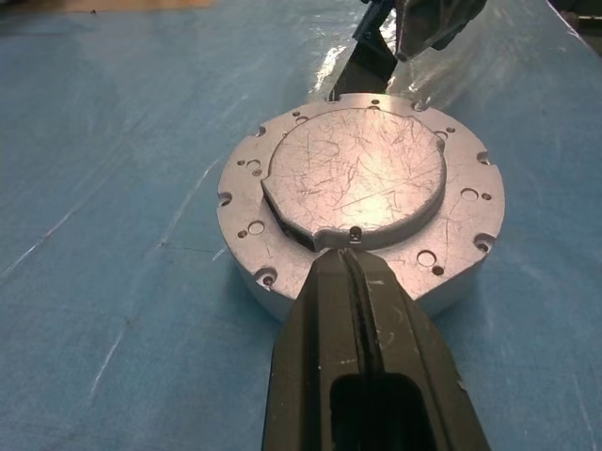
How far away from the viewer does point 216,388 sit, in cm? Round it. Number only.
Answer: 12
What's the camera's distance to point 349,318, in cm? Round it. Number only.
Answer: 7
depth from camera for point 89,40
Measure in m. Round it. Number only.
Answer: 0.37
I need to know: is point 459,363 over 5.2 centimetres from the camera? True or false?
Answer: true
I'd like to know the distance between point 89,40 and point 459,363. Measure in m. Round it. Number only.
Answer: 0.44
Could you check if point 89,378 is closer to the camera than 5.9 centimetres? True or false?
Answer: false
